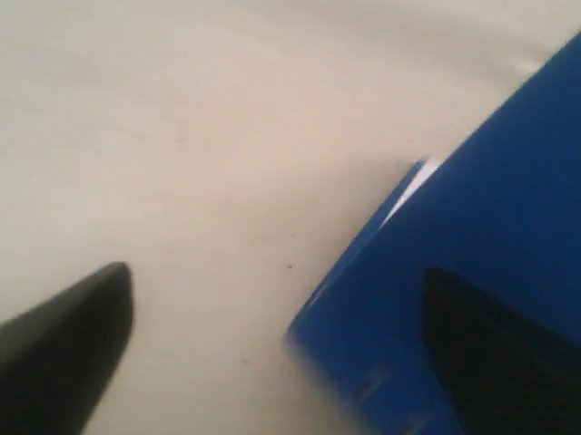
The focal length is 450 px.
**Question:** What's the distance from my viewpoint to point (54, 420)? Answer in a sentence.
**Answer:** Point (54, 420) is at a depth of 8.2 centimetres.

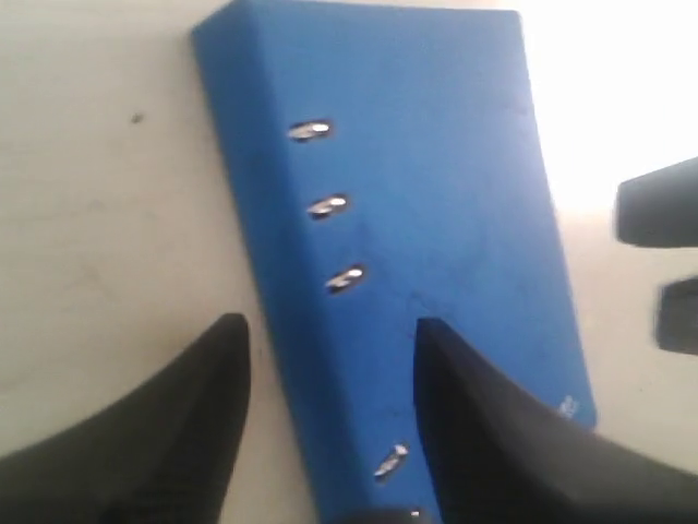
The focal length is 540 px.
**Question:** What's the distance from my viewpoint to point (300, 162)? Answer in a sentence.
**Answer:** Point (300, 162) is at a depth of 12.3 centimetres.

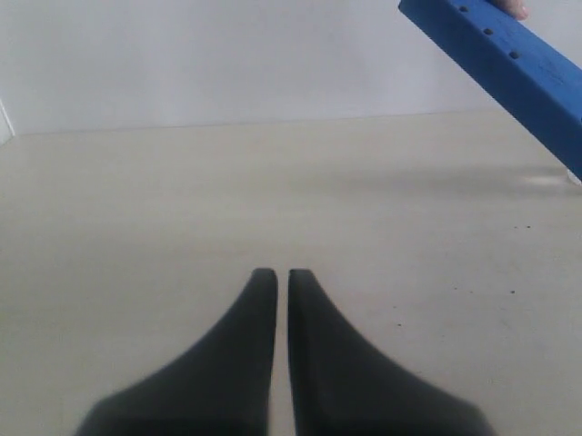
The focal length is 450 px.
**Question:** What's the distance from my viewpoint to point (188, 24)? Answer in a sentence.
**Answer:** Point (188, 24) is at a depth of 58.6 centimetres.

